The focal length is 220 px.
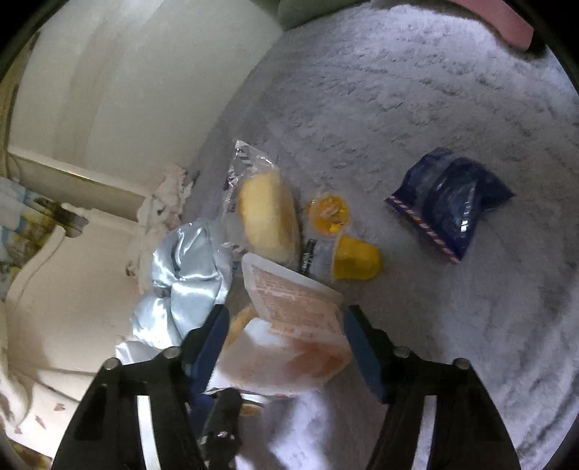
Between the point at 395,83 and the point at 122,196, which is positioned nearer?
the point at 395,83

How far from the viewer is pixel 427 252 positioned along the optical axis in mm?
132

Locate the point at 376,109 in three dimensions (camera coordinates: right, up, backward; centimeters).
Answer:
(10.0, 15.4, -19.1)

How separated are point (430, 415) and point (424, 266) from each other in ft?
0.35

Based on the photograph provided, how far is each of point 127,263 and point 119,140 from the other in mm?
663

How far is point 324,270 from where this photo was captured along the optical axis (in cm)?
20.1

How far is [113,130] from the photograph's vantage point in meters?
0.77

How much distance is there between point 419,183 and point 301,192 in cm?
15.6

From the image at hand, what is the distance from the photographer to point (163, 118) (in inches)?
33.37

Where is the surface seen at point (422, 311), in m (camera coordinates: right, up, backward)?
(0.092, -0.041, -0.125)

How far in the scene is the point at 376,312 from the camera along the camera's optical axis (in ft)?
0.50

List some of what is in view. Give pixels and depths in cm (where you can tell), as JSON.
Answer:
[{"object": "dark blue snack packet", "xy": [448, 203], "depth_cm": 10.6}, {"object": "wrapped bread roll", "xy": [267, 217]}]

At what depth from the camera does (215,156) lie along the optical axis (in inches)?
26.74

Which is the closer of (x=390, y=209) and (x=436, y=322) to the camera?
(x=436, y=322)

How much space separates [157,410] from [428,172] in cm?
17.9

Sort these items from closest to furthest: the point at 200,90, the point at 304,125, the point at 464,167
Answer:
the point at 464,167, the point at 304,125, the point at 200,90

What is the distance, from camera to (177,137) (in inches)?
37.87

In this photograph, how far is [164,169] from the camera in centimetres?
107.4
